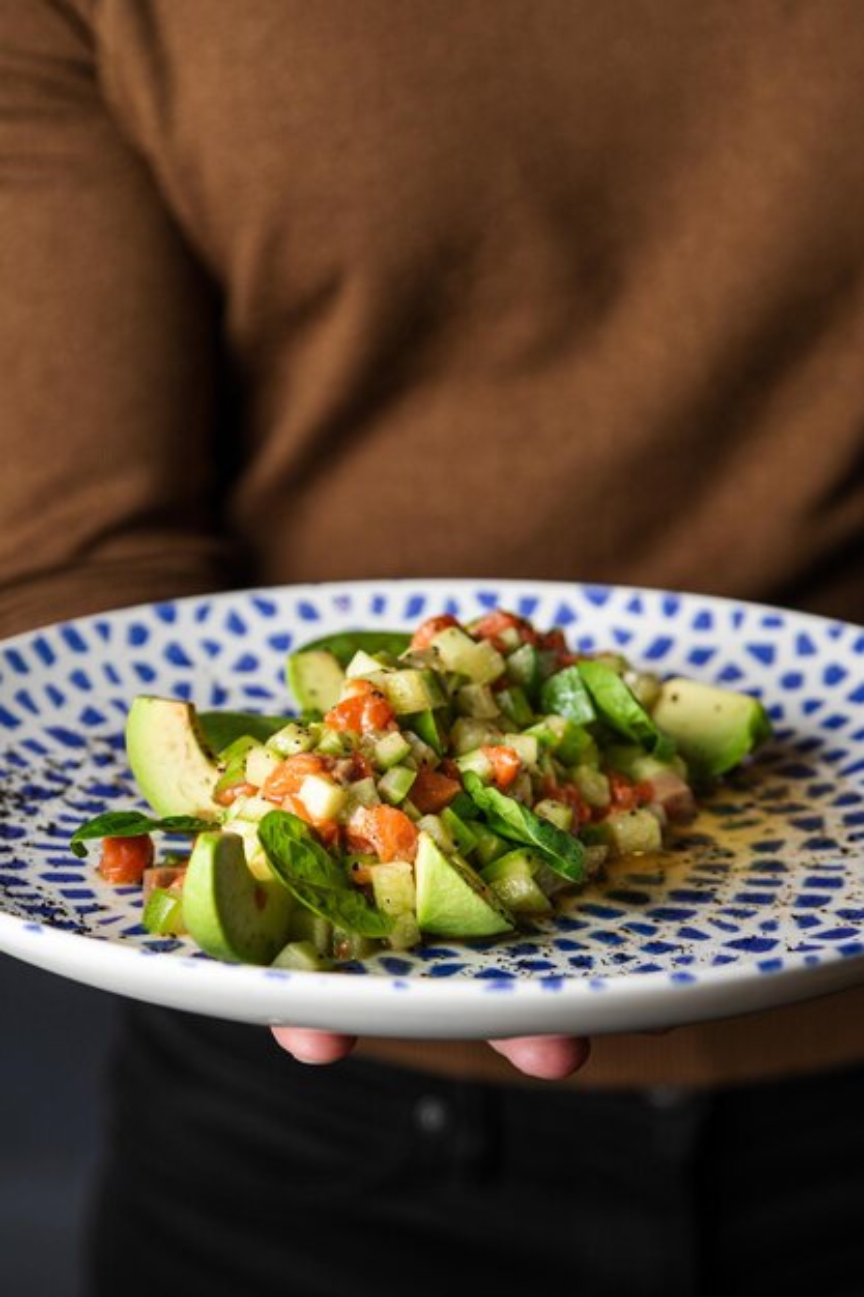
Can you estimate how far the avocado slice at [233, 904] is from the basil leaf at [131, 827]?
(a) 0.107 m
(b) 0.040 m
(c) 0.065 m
(c) 0.065 m
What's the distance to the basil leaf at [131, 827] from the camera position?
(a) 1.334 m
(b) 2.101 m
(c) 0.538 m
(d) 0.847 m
(d) 0.847 m
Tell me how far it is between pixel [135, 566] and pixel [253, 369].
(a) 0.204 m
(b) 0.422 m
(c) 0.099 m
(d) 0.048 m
(c) 0.099 m
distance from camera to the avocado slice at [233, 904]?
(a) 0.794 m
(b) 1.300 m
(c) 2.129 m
(a) 0.794 m
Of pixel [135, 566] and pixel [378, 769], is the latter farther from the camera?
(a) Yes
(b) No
(b) No
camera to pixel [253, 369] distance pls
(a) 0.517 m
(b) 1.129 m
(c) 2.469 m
(b) 1.129 m
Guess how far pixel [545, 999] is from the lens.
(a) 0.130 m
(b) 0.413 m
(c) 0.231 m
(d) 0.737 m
(d) 0.737 m
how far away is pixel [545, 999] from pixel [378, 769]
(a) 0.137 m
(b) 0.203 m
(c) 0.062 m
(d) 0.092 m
(a) 0.137 m
